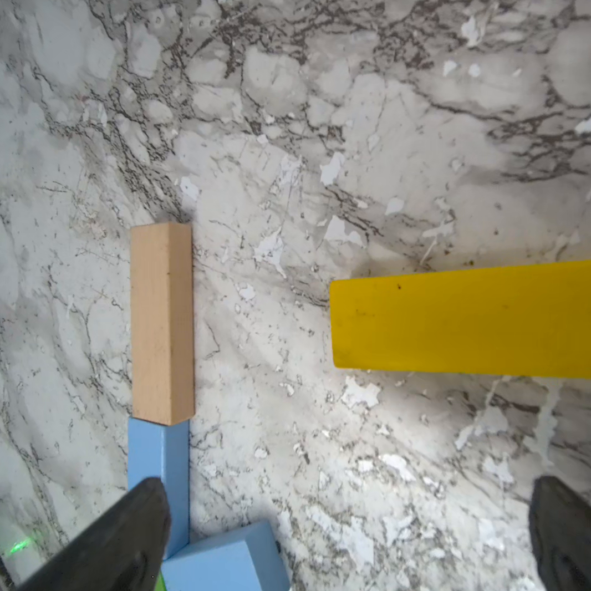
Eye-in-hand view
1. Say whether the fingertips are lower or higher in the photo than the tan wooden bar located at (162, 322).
Lower.
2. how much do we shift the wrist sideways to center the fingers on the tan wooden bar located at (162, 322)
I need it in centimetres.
Left by 8.6 centimetres.
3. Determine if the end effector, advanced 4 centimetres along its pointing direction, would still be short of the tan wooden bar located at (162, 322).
Yes.
